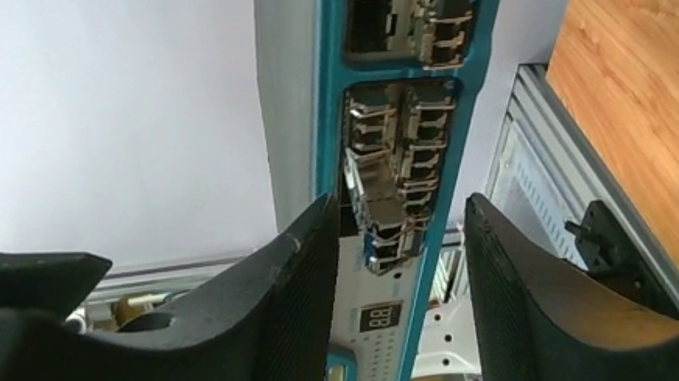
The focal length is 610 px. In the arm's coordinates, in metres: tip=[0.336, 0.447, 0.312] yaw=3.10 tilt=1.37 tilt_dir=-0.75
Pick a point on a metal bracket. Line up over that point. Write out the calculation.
Metal bracket: pixel (447, 350)
Where the gripper would land: (402, 200)
Error right in the image ~ -0.282 m (measured parallel to the ground, though from here the point appears right of the landing spot)
Error up in the image ~ -0.223 m
Image right, in the arm's axes = (cos(yaw), sin(yaw)) = (cos(3.10), sin(3.10)) = (-0.999, 0.042)
Image up, in the arm's axes = (-sin(yaw), cos(yaw)) = (-0.042, -0.999)
Move = error right * image right + error up * image up = -0.282 * (-0.999, 0.042) + (-0.223) * (-0.042, -0.999) = (0.291, 0.211) m
Goal = tip + move = (0.336, 0.447) + (0.291, 0.211) = (0.627, 0.658) m
Distance to move = sqrt(0.291**2 + 0.211**2) = 0.359 m
Already lined up (within 0.02 m)? 0.359 >= 0.02, so no
